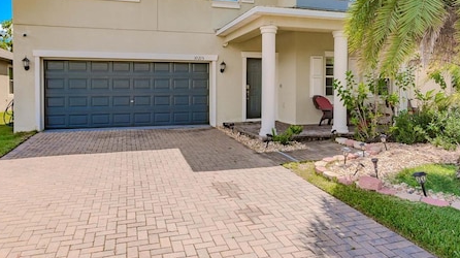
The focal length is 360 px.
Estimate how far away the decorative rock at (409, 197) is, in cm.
521.1
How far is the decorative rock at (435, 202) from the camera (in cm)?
500.0
